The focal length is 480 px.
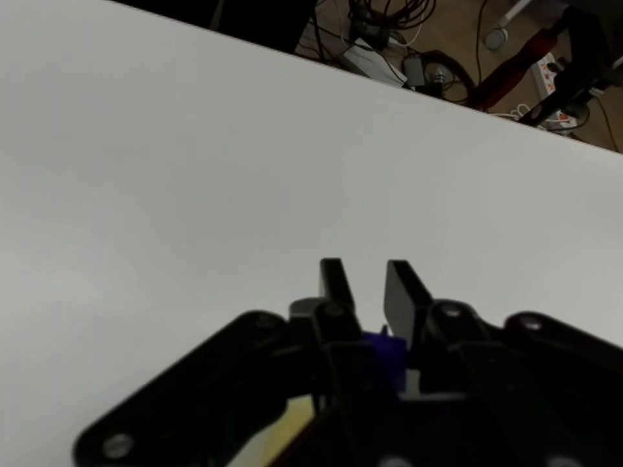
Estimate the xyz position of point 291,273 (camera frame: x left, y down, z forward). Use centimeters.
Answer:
(1.1, 2.2, 25.7)

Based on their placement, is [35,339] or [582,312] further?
[582,312]

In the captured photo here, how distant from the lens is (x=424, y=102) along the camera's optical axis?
0.346 metres

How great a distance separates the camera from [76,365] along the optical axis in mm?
202

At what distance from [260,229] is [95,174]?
9.0 centimetres

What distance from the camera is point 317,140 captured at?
0.299m

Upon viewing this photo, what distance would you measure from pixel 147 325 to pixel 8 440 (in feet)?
0.228

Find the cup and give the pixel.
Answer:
(292, 418)

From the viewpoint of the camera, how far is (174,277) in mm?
233

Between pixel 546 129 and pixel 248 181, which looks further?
pixel 546 129

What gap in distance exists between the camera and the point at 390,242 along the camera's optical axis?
289mm

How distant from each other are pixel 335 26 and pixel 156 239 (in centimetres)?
132.9

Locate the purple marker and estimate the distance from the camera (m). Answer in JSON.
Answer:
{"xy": [389, 352], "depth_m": 0.141}

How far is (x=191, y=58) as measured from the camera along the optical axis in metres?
0.288

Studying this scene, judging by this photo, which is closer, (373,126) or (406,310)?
(406,310)

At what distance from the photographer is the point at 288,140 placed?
0.291 m

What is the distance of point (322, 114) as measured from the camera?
1.011 ft

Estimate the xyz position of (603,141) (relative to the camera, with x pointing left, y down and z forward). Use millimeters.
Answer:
(-998, -318, 1705)

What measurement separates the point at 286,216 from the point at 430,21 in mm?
1559
